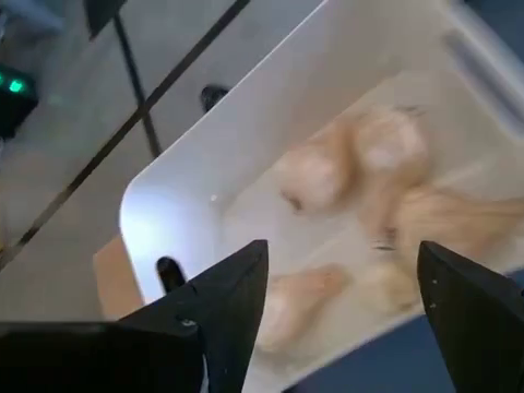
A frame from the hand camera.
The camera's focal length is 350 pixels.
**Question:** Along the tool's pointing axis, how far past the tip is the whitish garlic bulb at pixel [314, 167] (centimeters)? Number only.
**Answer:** 9.8

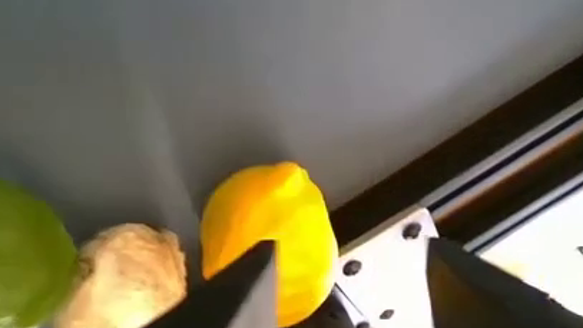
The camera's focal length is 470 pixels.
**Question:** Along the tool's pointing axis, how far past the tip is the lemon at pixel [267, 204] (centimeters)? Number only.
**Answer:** 3.9

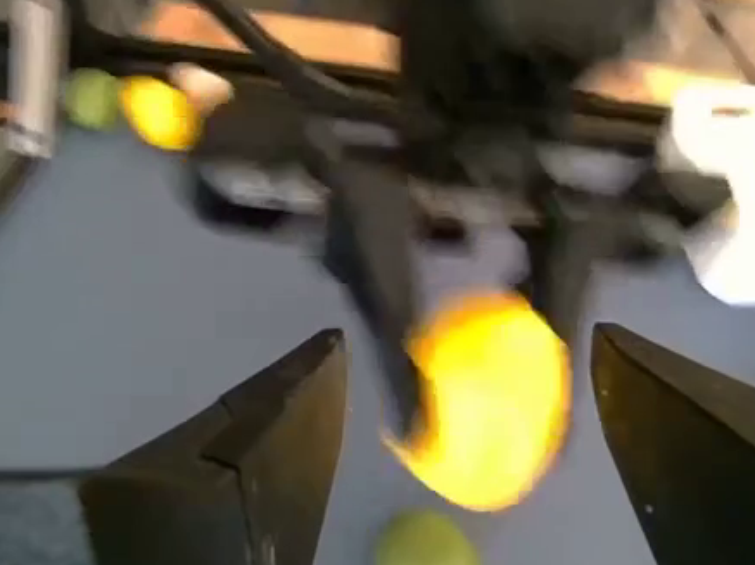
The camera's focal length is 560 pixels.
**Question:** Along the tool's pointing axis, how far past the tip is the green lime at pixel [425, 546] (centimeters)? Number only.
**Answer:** 11.8

